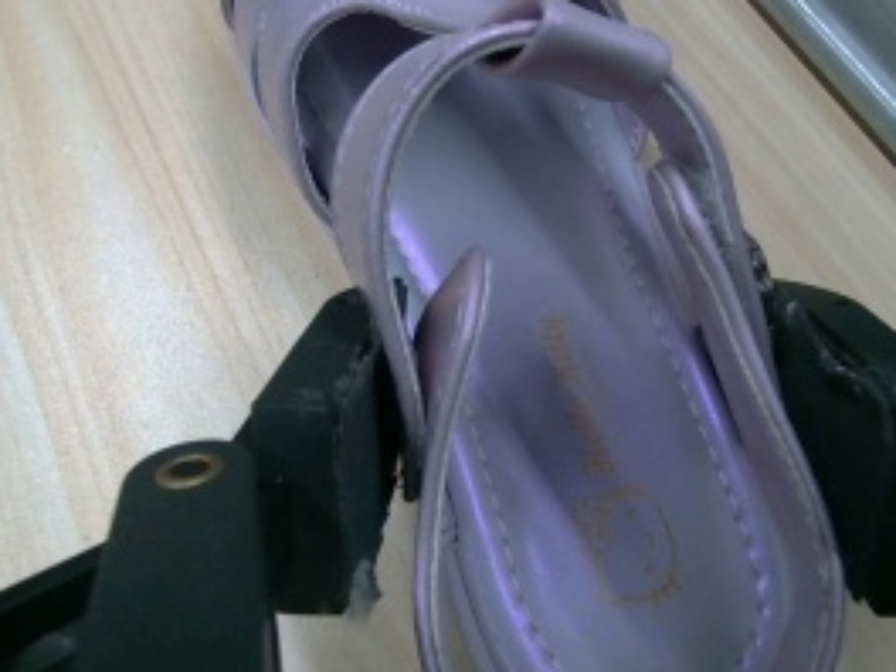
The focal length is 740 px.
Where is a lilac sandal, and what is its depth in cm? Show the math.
Position in the image: (446, 8)
Edges: (380, 334), (737, 226)
Apparent span = sqrt((737 - 380)**2 + (334 - 226)**2) = 373 px
True span ~ 4.6 cm
Depth = focal length * true span / apparent span = 740 * 4.6 / 373 = 9.1 cm
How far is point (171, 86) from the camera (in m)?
0.156
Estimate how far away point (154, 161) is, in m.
0.149
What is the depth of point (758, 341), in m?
0.091
